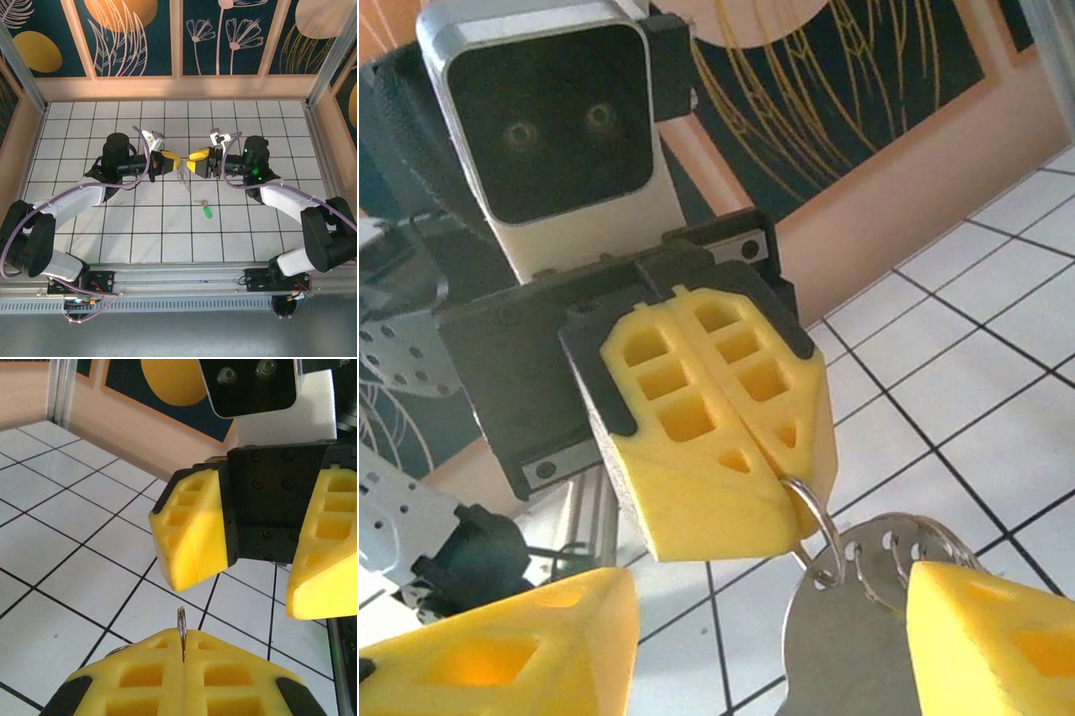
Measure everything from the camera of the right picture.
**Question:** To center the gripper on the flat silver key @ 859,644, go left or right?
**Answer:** right

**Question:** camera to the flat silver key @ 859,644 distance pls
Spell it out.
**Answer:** fourteen centimetres

